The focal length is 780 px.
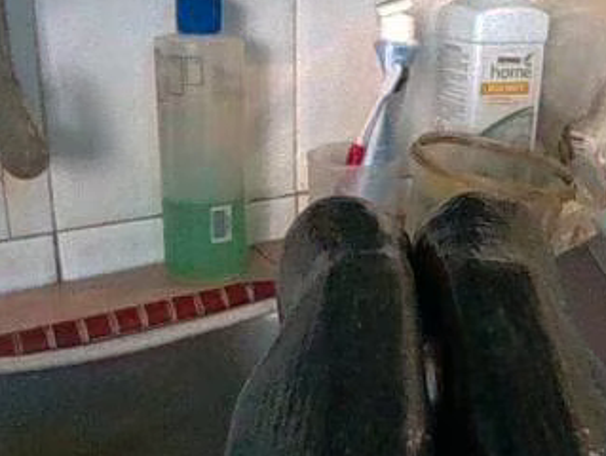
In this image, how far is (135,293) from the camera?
539mm

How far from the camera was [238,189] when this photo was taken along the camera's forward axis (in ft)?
1.790

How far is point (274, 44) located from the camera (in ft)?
1.920

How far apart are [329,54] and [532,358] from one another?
567 mm

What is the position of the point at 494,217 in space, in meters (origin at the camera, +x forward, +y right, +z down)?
(0.089, 0.023, -0.001)

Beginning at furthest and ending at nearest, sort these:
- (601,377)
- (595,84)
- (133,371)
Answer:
(595,84), (133,371), (601,377)

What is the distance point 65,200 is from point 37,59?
0.097 m

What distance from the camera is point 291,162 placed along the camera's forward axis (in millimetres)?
621

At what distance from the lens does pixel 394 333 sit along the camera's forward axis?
0.218 feet

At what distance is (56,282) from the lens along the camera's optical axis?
1.807 feet

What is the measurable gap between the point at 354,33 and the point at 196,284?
0.238m

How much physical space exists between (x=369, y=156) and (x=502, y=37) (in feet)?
0.506

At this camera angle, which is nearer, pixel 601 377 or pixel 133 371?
pixel 601 377

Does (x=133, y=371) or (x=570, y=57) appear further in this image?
(x=570, y=57)

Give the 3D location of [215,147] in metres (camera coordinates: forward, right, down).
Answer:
(0.525, -0.059, -0.055)

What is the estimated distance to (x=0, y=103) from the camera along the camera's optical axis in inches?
17.12

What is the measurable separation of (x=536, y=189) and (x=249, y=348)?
23.7 cm

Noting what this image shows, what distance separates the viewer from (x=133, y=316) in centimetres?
50.9

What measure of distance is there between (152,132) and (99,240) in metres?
0.086

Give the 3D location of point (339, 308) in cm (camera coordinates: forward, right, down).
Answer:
(6.9, 0.3, 0.7)

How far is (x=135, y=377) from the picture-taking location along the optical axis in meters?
0.494

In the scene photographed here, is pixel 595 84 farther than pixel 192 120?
Yes

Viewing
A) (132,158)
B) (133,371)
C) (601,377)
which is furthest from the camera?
(132,158)
